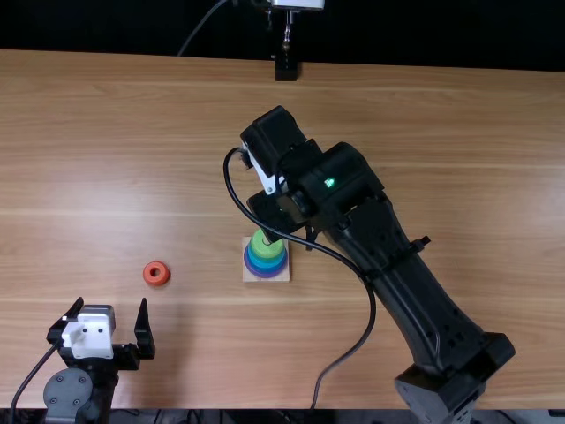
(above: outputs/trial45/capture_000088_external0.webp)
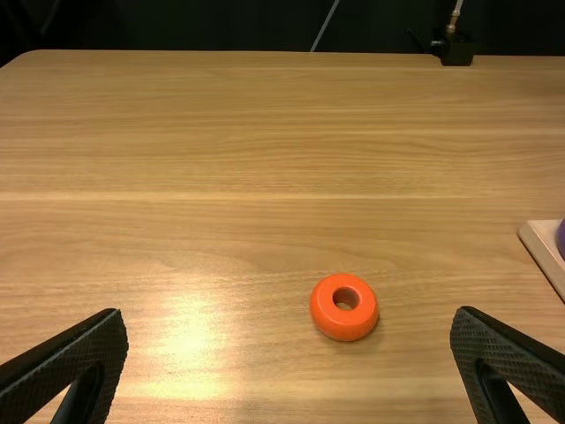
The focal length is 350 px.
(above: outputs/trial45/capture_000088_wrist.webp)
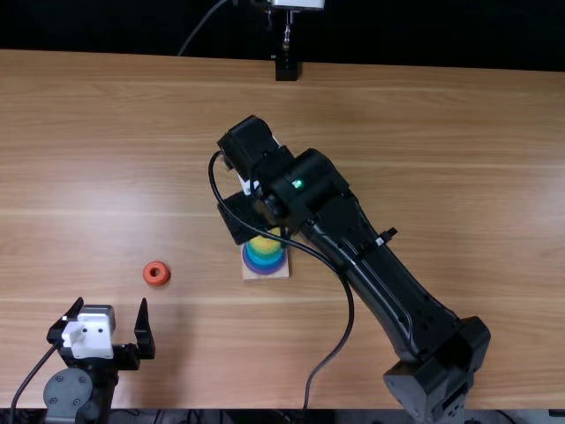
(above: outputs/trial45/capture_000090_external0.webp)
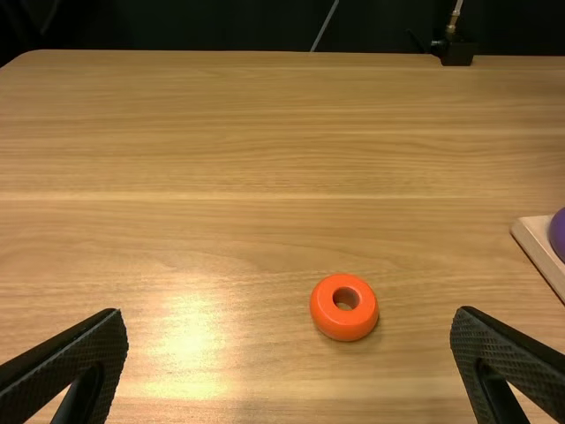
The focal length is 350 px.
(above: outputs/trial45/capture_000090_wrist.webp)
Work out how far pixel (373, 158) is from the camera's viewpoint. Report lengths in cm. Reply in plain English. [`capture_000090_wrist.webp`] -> 35.5 centimeters from the camera.
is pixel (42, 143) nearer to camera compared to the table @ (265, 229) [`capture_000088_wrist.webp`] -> no
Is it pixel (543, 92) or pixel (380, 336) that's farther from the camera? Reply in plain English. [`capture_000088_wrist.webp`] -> pixel (543, 92)
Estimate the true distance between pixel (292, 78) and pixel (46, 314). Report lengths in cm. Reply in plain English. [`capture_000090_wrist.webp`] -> It comes to 40.5 centimeters.
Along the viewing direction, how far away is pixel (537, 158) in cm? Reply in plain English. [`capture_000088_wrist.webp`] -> Around 36.0 centimeters.
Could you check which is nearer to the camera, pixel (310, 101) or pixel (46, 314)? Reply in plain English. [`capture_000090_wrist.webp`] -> Pixel (46, 314) is closer to the camera.
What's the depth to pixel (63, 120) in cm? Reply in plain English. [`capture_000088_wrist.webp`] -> Its depth is about 39.9 centimeters.
